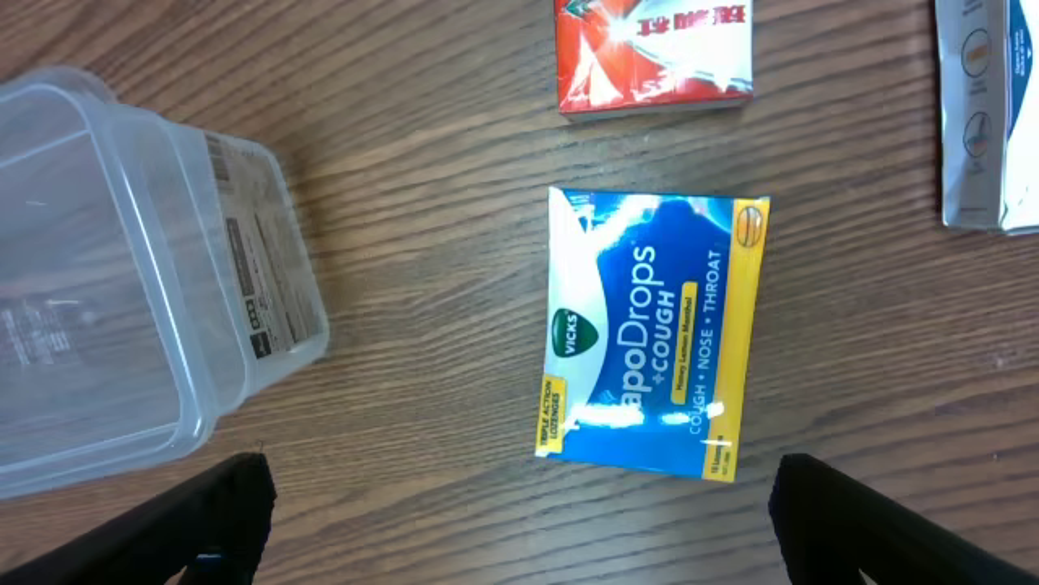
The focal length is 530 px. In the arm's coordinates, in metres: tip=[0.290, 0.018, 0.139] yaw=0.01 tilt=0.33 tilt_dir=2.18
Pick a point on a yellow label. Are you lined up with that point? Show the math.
Yellow label: at (554, 384)
Going straight down, the gripper lands at: (573, 334)
Gap right in the image ≈ -0.007 m
Gap up in the image ≈ -0.021 m
Image right, in the arm's axes = (cos(yaw), sin(yaw)) = (cos(0.01), sin(0.01)) = (1.000, 0.010)
Image up, in the arm's axes = (-sin(yaw), cos(yaw)) = (-0.010, 1.000)
Move = gap right * image right + gap up * image up = -0.007 * (1.000, 0.010) + (-0.021) * (-0.010, 1.000) = (-0.007, -0.021) m
Target = tip + move = (0.290, 0.018) + (-0.007, -0.021) = (0.283, -0.003) m
Length of the move = sqrt((-0.007)^2 + (-0.021)^2) = 0.022 m
Lined up (within 0.02 m)? 0.022 >= 0.02, so no
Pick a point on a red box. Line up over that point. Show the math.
Red box: at (655, 56)
Going straight down, the gripper lands at: (573, 334)
Gap right in the image ≈ 0.027 m
Gap up in the image ≈ 0.105 m
Image right, in the arm's axes = (cos(yaw), sin(yaw)) = (cos(0.01), sin(0.01)) = (1.000, 0.010)
Image up, in the arm's axes = (-sin(yaw), cos(yaw)) = (-0.010, 1.000)
Move = gap right * image right + gap up * image up = 0.027 * (1.000, 0.010) + 0.105 * (-0.010, 1.000) = (0.026, 0.105) m
Target = tip + move = (0.290, 0.018) + (0.026, 0.105) = (0.316, 0.123) m
Length of the move = sqrt(0.026^2 + 0.105^2) = 0.108 m
Lined up before the move (within 0.02 m)? 0.108 >= 0.02, so no
